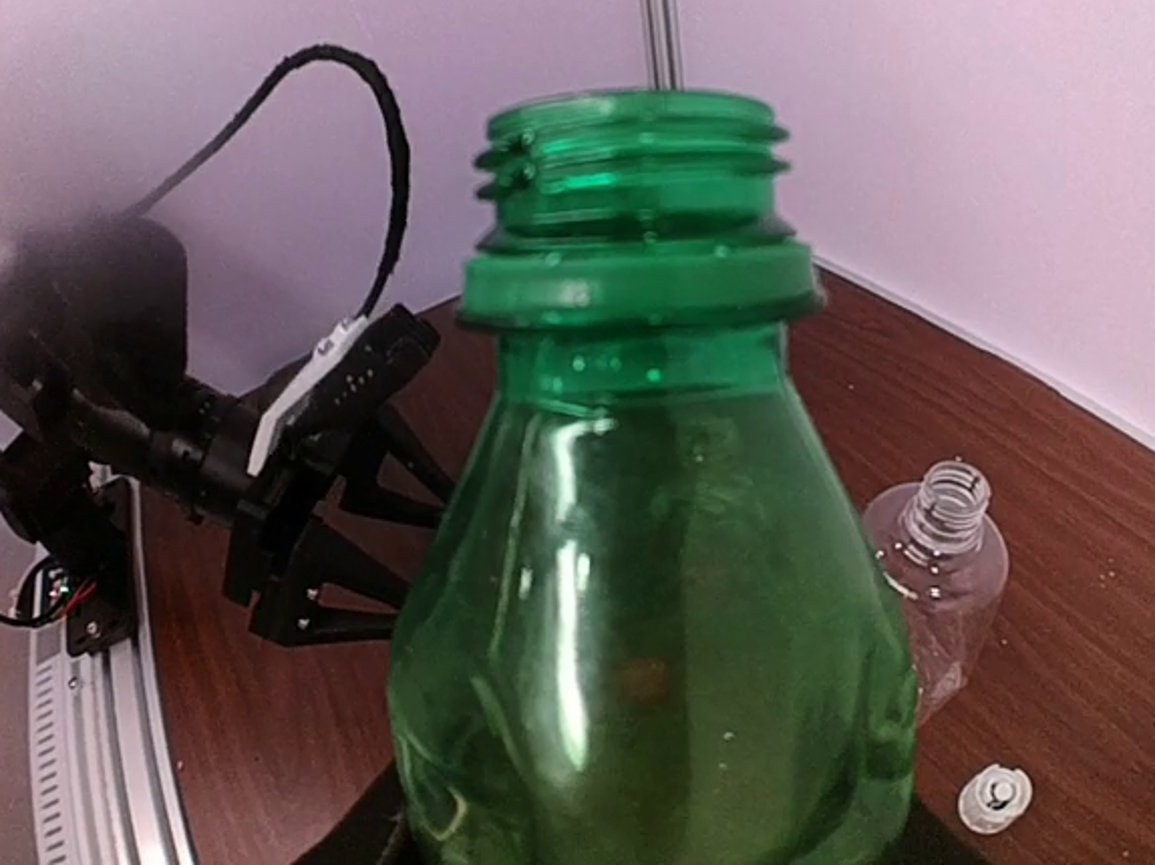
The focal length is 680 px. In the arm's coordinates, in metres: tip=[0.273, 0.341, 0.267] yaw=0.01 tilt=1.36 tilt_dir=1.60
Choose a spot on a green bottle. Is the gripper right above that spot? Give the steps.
Green bottle: at (652, 662)
Where the gripper would land: (636, 743)
Error right in the image ≈ 0.007 m
Error up in the image ≈ -0.014 m, ignoring height (the point only appears above the landing spot because of the viewpoint)
Image right, in the arm's axes = (cos(yaw), sin(yaw)) = (cos(0.01), sin(0.01)) = (1.000, 0.010)
Image up, in the arm's axes = (-sin(yaw), cos(yaw)) = (-0.010, 1.000)
Move = error right × image right + error up × image up = 0.007 × (1.000, 0.010) + (-0.014) × (-0.010, 1.000) = (0.007, -0.014) m
Goal = tip + move = (0.273, 0.341) + (0.007, -0.014) = (0.280, 0.327) m
Length of the move = √(0.007² + (-0.014)²) = 0.016 m
Lined up (within 0.02 m)? 0.016 < 0.02, so yes
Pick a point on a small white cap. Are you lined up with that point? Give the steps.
Small white cap: at (999, 795)
Where the gripper would land: (636, 743)
Error right in the image ≈ 0.151 m
Error up in the image ≈ 0.044 m, ignoring height (the point only appears below the landing spot because of the viewpoint)
Image right, in the arm's axes = (cos(yaw), sin(yaw)) = (cos(0.01), sin(0.01)) = (1.000, 0.010)
Image up, in the arm's axes = (-sin(yaw), cos(yaw)) = (-0.010, 1.000)
Move = error right × image right + error up × image up = 0.151 × (1.000, 0.010) + 0.044 × (-0.010, 1.000) = (0.151, 0.046) m
Goal = tip + move = (0.273, 0.341) + (0.151, 0.046) = (0.424, 0.387) m
Length of the move = √(0.151² + 0.046²) = 0.158 m
Lined up (within 0.02 m)? 0.158 ≥ 0.02, so no
